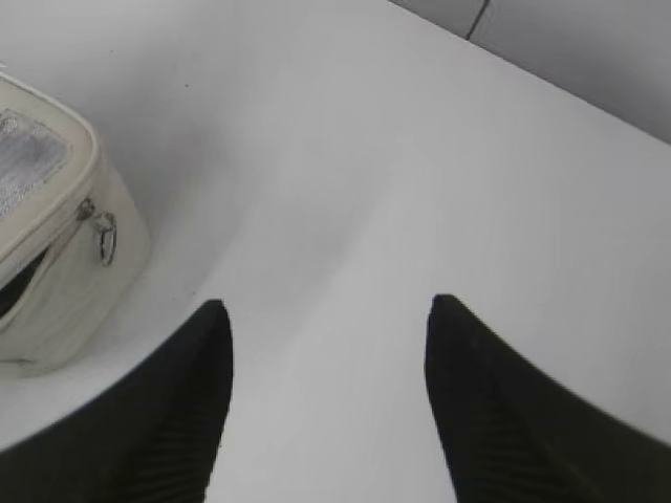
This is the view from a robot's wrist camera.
the bag near (78, 275) from gripper fingertips:
0.208 metres
